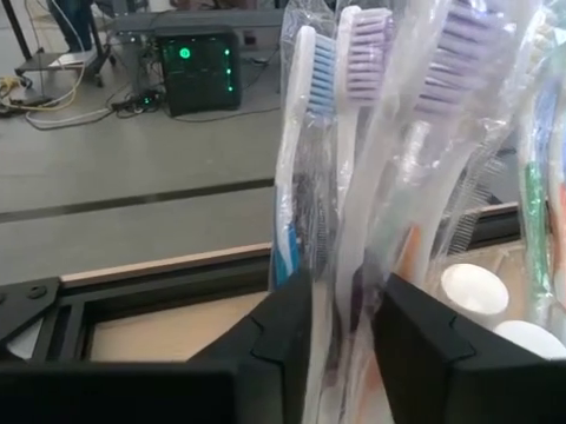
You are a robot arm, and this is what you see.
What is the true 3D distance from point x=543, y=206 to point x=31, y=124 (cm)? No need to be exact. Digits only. 310
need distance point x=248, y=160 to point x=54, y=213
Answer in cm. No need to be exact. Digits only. 99
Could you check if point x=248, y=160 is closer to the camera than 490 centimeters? Yes
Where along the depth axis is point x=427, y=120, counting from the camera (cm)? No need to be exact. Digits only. 9
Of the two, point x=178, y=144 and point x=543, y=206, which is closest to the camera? point x=543, y=206
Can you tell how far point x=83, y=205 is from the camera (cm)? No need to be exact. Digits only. 188
